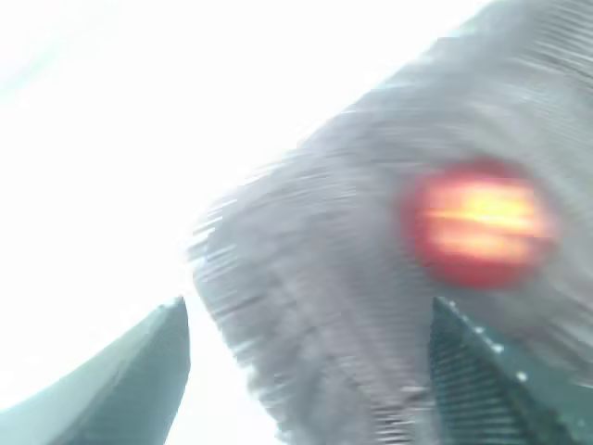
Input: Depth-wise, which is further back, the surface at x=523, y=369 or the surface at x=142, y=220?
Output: The surface at x=142, y=220 is further.
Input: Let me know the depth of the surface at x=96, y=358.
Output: Around 0.09 m.
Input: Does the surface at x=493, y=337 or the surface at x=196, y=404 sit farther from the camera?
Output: That's the surface at x=196, y=404.
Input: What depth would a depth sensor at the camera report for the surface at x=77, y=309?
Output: Around 0.27 m.
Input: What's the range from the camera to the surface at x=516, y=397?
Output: It's about 0.08 m away.
